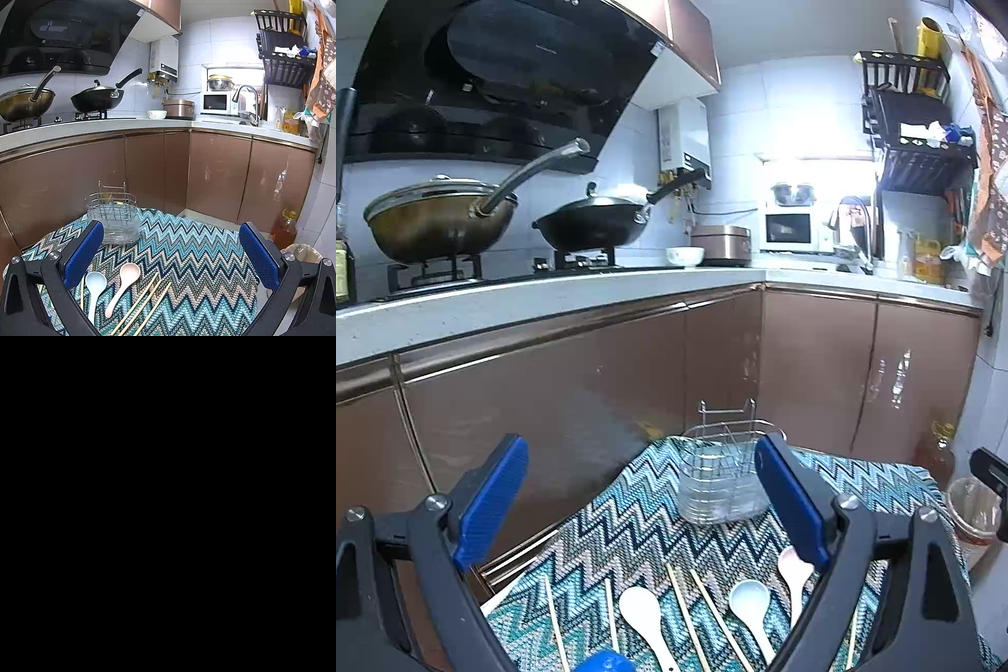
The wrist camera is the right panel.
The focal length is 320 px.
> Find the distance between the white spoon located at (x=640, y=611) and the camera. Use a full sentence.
The distance from the camera to the white spoon located at (x=640, y=611) comes out to 245 mm.
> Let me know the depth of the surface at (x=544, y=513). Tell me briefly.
The surface at (x=544, y=513) is at a depth of 401 mm.
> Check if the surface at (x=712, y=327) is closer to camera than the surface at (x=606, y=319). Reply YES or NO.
NO.
